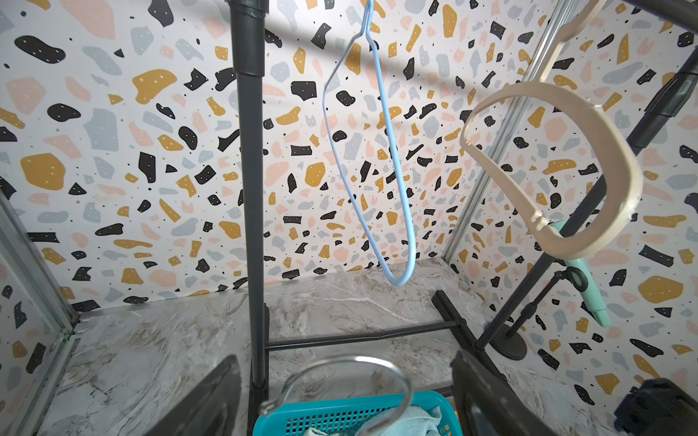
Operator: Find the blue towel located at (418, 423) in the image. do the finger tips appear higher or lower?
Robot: higher
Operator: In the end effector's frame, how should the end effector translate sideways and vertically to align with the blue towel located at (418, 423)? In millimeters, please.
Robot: 126 millimeters to the right, then 380 millimeters down
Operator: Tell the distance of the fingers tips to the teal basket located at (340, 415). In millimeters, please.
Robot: 423 millimeters
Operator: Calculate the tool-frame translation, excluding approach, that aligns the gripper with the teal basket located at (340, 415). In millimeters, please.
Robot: 7 millimeters to the left, then 382 millimeters down
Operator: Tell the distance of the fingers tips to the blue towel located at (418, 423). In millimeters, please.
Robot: 434 millimeters
